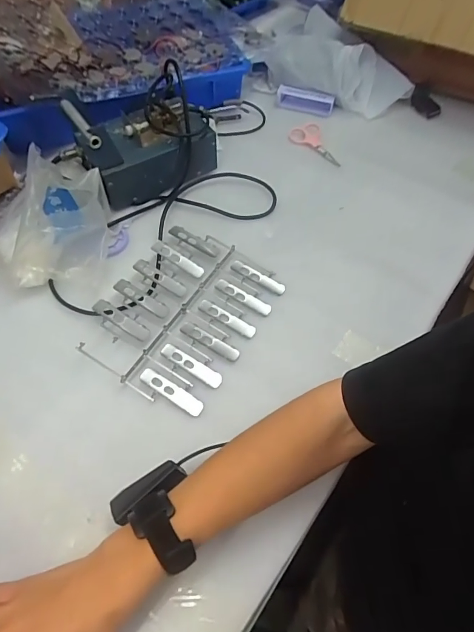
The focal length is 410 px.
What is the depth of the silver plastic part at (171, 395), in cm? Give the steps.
Endpoints: (142, 372), (201, 412)
Actual size ≈ 7.9 cm
Size in the image = √((201 - 142)² + (412 - 372)²) = 71 px
Distance from the camera = focal length · actual size / size in the image = 410 · 7.9 / 71 = 45.6 cm
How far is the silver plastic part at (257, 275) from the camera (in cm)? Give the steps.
Endpoints: (231, 263), (284, 292)
Actual size ≈ 8.0 cm
Size in the image = √((284 - 231)² + (292 - 263)²) = 60 px
Distance from the camera = focal length · actual size / size in the image = 410 · 8.0 / 60 = 54.7 cm
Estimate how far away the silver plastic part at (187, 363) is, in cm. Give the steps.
Endpoints: (162, 348), (220, 384)
Actual size ≈ 7.9 cm
Size in the image = √((220 - 162)² + (384 - 348)²) = 68 px
Distance from the camera = focal length · actual size / size in the image = 410 · 7.9 / 68 = 47.6 cm
